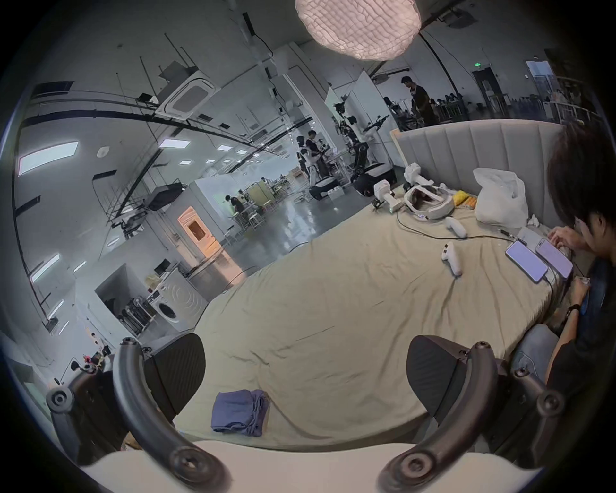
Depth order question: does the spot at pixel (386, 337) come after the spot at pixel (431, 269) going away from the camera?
Nope.
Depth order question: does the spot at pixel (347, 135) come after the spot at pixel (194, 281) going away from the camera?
Nope.
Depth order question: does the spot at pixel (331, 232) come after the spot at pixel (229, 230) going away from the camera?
Nope.
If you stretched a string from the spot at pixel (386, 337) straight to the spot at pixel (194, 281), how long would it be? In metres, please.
6.39
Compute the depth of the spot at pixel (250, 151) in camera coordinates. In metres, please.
6.93
